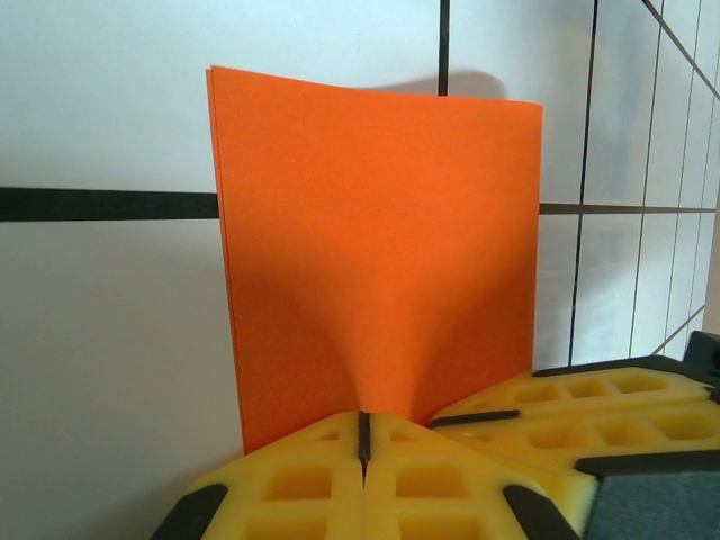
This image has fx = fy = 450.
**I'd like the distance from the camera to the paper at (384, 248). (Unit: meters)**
0.092 meters.

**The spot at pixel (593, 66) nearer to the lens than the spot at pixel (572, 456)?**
no

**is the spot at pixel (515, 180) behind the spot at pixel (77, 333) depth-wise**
yes

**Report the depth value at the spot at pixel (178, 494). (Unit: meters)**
Roughly 0.067 meters.

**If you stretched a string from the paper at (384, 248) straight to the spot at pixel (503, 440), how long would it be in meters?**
Just about 0.047 meters.

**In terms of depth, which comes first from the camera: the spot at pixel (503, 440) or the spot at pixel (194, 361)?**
That's the spot at pixel (194, 361).

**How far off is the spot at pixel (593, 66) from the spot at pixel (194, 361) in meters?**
Roughly 0.175 meters in a straight line.

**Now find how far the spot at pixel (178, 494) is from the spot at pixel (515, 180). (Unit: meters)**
0.105 meters or so.

